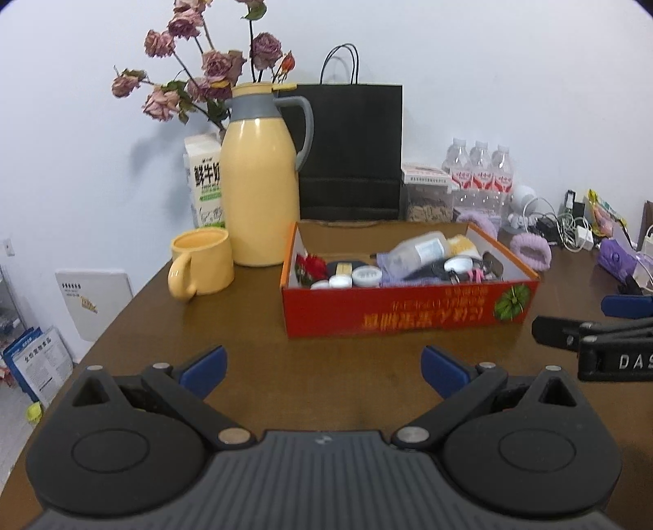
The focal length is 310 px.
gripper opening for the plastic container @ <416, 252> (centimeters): 4.1
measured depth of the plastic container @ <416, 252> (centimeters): 39.1
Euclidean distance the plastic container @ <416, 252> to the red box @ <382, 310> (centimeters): 10.7
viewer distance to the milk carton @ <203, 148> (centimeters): 53.1
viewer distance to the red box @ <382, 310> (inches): 13.0
